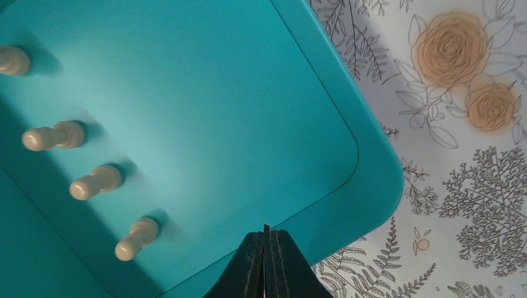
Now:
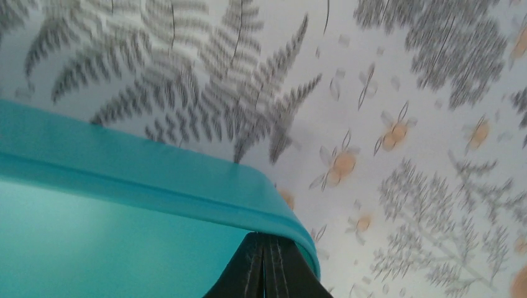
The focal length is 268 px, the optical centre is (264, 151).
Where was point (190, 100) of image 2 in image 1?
out of view
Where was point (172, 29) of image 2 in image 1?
out of view
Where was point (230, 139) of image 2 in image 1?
out of view
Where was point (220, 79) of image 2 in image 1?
out of view
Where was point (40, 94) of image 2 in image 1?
out of view
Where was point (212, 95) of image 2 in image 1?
out of view
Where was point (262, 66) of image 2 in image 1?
out of view
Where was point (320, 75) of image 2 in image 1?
out of view
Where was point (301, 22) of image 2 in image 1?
out of view
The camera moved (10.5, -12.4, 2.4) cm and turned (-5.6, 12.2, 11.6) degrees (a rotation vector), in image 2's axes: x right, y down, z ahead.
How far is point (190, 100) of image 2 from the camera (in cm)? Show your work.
Match in image 1: out of view, so can't triangulate
Depth ≈ 12.0 cm
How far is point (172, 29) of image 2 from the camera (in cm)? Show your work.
Match in image 1: out of view, so can't triangulate
Depth ≈ 11.1 cm
